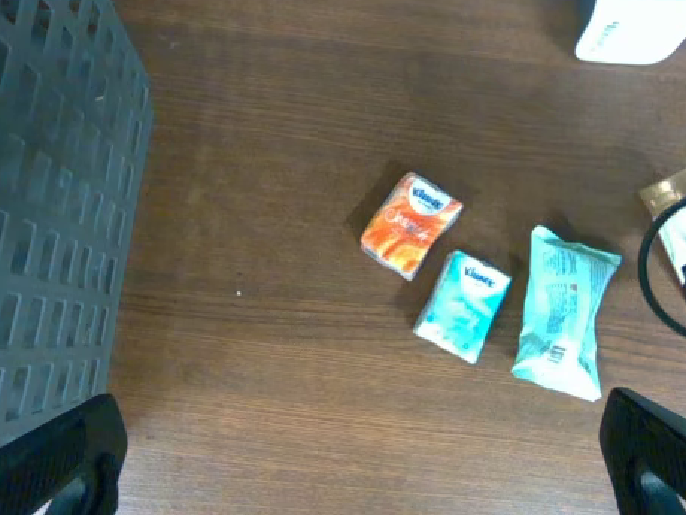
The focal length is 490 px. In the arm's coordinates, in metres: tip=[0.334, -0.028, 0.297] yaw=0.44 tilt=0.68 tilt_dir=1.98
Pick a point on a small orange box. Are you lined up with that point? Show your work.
Small orange box: pixel (416, 215)
Where the gripper would land if lowered straight down: (355, 372)
Offset right in the image: about 0.048 m
Offset up in the image: about 0.125 m
Image right, in the arm's axes = (cos(yaw), sin(yaw)) = (cos(0.44), sin(0.44)) = (0.905, 0.426)
Image up, in the arm's axes = (-sin(yaw), cos(yaw)) = (-0.426, 0.905)
Move = offset right * image right + offset up * image up = 0.048 * (0.905, 0.426) + 0.125 * (-0.426, 0.905) = (-0.010, 0.134) m
Target = tip + move = (0.334, -0.028) + (-0.010, 0.134) = (0.324, 0.106) m
Length of the move = sqrt((-0.010)^2 + 0.134^2) = 0.134 m
Lined up (within 0.02 m)? 0.134 >= 0.02, so no
